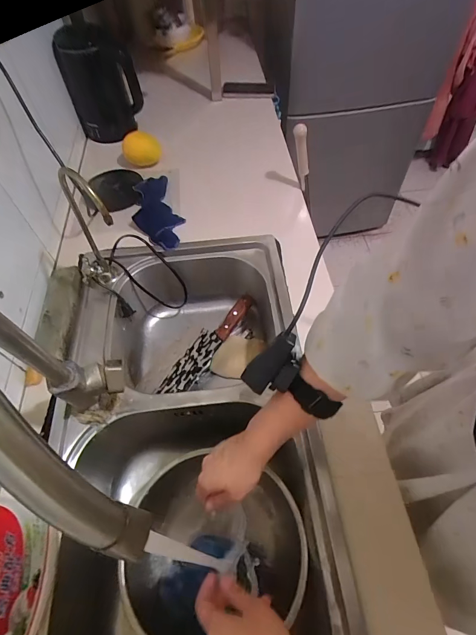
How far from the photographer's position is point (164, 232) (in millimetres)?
710

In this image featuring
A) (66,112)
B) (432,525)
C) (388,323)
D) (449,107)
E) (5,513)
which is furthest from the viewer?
(449,107)

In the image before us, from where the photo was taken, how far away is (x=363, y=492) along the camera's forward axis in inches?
18.87

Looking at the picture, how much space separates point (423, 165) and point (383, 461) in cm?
191.7

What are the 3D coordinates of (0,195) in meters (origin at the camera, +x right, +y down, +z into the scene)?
(-0.391, -0.201, 0.565)

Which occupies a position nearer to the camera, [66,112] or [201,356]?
[201,356]

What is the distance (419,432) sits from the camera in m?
0.52

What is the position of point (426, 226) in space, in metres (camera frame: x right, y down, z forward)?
(0.142, -0.069, 0.260)

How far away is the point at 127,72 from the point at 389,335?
0.87 metres

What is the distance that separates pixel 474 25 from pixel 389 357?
1636mm

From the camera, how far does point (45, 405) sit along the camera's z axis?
533 millimetres

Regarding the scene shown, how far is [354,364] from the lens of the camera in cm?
32.5

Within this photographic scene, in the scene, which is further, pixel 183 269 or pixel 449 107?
pixel 449 107

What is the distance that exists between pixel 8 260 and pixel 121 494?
465 mm

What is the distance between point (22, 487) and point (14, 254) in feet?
1.96

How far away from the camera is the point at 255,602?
35.2 centimetres

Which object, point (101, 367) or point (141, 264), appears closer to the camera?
point (101, 367)

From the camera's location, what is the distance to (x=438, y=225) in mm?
256

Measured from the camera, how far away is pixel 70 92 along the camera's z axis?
819 millimetres

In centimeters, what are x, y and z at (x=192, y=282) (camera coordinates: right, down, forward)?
(-9.9, -7.6, 74.8)

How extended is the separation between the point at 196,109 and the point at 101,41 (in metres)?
0.36

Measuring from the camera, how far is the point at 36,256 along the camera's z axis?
64.5cm

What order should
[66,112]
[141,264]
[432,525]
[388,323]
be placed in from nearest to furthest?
[388,323] → [432,525] → [141,264] → [66,112]
